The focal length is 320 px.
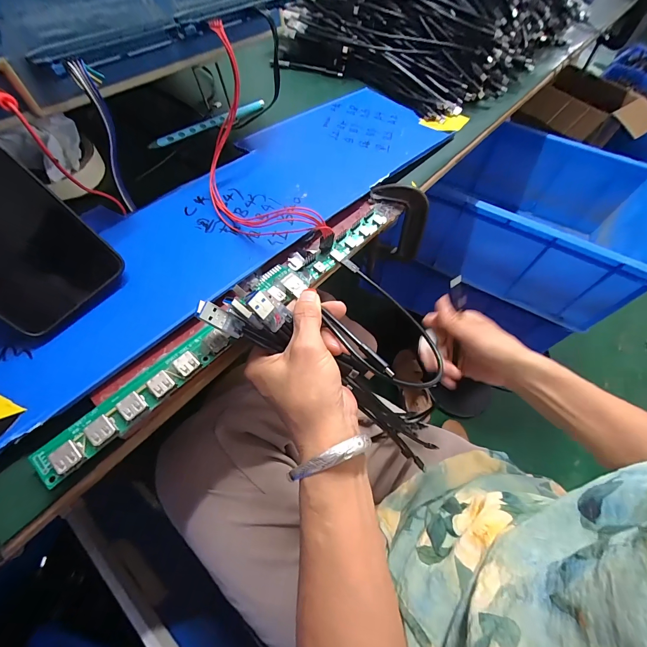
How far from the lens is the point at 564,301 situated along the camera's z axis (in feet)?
1.91

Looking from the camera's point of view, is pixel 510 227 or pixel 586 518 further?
pixel 510 227

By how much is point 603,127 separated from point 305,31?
178.2cm

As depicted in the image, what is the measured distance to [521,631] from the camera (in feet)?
0.55

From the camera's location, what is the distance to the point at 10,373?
0.20 m

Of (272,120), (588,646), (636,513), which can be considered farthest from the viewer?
(272,120)

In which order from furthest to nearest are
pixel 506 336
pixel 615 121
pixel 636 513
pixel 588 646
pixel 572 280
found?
pixel 615 121
pixel 572 280
pixel 506 336
pixel 636 513
pixel 588 646

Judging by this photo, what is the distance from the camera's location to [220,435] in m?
0.31

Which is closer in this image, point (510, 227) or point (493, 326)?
point (493, 326)

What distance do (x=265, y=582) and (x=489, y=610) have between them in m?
0.19

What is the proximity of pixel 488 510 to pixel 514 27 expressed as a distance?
0.65m

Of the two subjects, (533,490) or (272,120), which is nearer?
(533,490)

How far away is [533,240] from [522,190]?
34.2 centimetres

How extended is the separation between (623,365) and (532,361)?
4.341ft

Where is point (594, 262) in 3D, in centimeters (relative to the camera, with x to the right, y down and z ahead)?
(42.9, -9.6, 50.2)

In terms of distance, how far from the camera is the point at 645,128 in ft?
5.07

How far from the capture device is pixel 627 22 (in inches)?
33.42

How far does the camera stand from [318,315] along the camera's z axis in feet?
0.73

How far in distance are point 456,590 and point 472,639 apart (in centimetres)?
9.5

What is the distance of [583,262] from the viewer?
51.1 centimetres

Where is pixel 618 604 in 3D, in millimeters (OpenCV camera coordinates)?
(127, 121, 137)

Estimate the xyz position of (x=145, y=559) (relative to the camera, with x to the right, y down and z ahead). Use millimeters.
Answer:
(-228, 303, 406)

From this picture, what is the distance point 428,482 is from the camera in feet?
1.30
